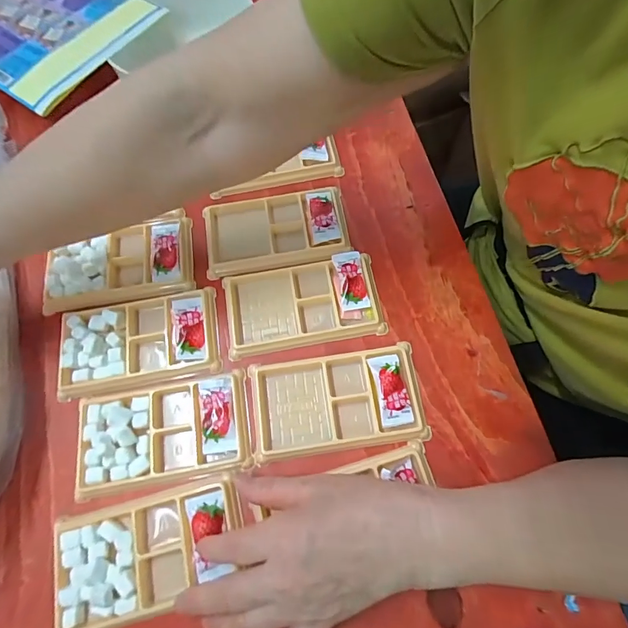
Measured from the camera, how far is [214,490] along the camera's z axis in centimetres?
29.9

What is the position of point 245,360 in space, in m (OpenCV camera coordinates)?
(-0.058, 0.040, 0.342)

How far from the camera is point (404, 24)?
0.176 metres

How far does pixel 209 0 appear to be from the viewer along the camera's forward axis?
44.3cm

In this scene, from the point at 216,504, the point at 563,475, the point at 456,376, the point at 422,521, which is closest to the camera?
the point at 422,521

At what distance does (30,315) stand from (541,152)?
42.5 cm

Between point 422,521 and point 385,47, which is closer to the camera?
point 385,47

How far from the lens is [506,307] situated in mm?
405

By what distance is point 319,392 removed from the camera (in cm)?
33.1

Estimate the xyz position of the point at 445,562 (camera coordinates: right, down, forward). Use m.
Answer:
(0.078, 0.146, 0.232)

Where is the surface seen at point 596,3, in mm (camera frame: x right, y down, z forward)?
(108, -119, 144)

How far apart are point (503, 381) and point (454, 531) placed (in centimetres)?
13.8

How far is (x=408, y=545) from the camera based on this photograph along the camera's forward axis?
0.763ft

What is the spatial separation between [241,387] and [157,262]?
14.3 centimetres

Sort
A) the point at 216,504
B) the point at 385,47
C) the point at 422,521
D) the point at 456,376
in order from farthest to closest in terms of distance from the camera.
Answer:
the point at 456,376, the point at 216,504, the point at 422,521, the point at 385,47

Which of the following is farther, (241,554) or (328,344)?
(328,344)

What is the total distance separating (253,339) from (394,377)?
0.415 feet

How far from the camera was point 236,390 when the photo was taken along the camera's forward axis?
1.073 ft

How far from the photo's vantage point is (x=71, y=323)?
1.146 ft

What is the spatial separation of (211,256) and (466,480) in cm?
29.3

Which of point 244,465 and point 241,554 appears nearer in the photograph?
point 241,554

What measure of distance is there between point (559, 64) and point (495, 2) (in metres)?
0.038

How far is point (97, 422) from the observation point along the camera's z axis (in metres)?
0.323
